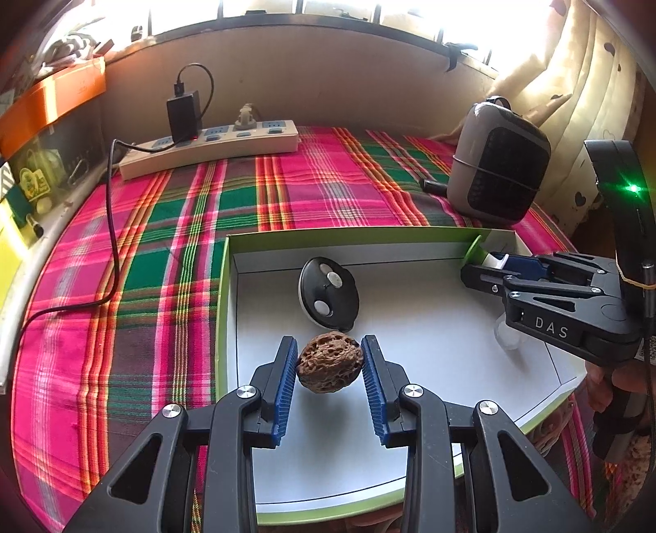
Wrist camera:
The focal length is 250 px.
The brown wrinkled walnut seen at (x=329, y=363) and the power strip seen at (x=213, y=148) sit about 29.2 cm from each other.
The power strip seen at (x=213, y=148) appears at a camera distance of 26.2 cm.
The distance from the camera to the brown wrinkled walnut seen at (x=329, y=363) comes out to 10.1 cm.
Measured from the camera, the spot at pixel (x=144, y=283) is 15.1 cm away.
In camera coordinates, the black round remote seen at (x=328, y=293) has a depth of 14.0 cm.
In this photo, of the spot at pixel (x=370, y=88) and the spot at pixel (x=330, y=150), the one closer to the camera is the spot at pixel (x=330, y=150).
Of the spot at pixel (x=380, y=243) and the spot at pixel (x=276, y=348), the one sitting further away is the spot at pixel (x=380, y=243).
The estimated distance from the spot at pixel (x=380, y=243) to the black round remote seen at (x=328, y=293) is 5.5 cm.
